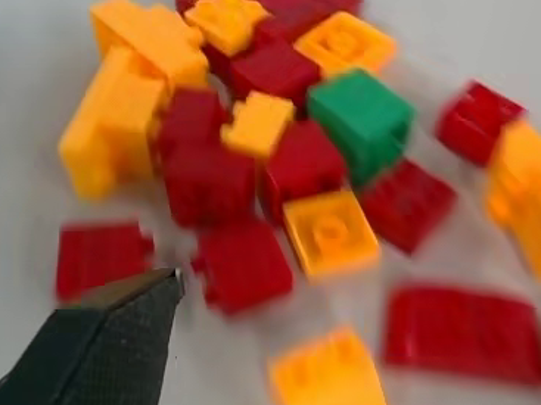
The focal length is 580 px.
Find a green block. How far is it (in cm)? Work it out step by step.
Pixel: (366, 120)
Endpoints: (339, 76), (393, 162)
Apparent size = sqrt((393 - 339)**2 + (162 - 76)**2) = 102 px
Actual size ~ 4.2 cm
Depth = focal length * actual size / apparent size = 580 * 4.2 / 102 = 23.9 cm
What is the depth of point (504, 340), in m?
0.20
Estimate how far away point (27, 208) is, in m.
0.22
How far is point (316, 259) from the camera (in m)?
0.20
